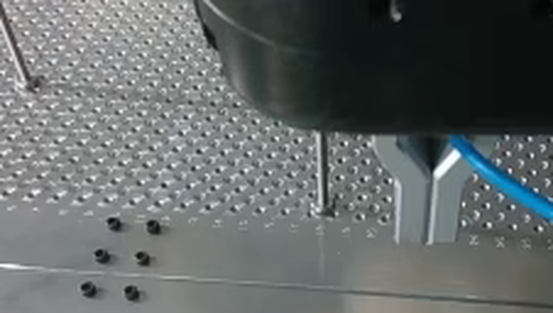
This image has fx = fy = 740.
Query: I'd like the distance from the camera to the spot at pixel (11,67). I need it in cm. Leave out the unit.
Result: 73.3
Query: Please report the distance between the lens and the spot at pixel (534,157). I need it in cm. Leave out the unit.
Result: 61.5
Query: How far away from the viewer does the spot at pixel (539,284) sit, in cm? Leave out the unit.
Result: 52.6
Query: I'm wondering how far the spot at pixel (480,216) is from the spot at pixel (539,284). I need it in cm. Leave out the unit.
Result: 7.4
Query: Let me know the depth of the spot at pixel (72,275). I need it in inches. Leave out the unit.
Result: 22.2
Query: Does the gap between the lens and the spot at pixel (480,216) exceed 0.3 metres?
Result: yes
